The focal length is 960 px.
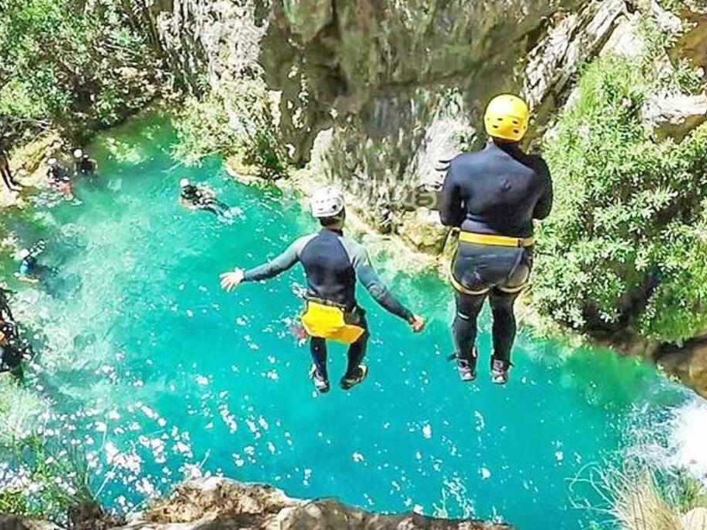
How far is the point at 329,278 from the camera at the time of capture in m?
5.66

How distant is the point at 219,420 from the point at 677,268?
15.7ft

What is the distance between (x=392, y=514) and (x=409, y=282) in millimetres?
4067

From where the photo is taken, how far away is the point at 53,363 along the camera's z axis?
10439 millimetres

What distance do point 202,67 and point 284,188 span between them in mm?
2251

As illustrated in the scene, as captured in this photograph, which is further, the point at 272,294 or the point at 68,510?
the point at 272,294

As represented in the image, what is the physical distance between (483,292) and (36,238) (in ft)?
26.4

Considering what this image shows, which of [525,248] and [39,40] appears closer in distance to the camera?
[525,248]

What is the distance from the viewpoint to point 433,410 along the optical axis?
9691 millimetres

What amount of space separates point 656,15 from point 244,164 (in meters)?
5.82

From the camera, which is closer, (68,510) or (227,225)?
(68,510)

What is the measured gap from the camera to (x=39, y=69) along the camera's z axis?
43.0 ft

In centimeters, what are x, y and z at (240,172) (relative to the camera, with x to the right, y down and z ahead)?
(-149, -123, 1276)

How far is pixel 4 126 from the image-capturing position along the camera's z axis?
522 inches

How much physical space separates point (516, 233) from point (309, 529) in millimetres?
2621

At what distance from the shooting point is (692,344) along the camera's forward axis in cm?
1000

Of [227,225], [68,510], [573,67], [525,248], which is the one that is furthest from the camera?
[227,225]

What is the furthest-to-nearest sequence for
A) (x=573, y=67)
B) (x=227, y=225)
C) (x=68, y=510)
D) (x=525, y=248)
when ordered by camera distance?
1. (x=227, y=225)
2. (x=573, y=67)
3. (x=68, y=510)
4. (x=525, y=248)

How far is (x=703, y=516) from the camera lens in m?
6.31

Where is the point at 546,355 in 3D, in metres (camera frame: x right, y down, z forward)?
(2.06, 0.96, 10.21)

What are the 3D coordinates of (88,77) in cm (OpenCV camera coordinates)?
(-378, -269, 1375)

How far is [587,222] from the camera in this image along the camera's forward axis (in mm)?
9394

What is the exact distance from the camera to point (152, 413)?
9.79m
